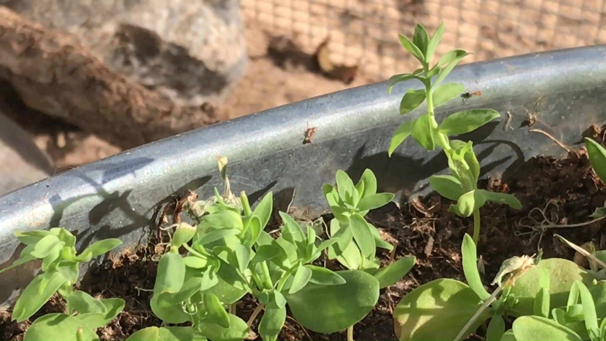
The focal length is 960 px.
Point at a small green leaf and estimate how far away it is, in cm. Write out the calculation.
Position in the image: (335, 302)
Opposite edges: (293, 316), (377, 289)
Apparent size = √((377 - 293)² + (316 - 289)²) = 88 px
True size ≈ 2.7 cm
Depth = focal length · true size / apparent size = 960 · 2.7 / 88 = 29.5 cm
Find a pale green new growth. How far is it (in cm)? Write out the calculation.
Position in the image: (448, 126)
Opposite edges: (415, 28), (477, 241)
Apparent size = √((477 - 415)² + (241 - 28)²) = 222 px
True size ≈ 7.1 cm
Depth = focal length · true size / apparent size = 960 · 7.1 / 222 = 30.7 cm
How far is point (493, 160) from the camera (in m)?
0.351
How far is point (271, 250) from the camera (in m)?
0.271
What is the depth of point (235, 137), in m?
0.321
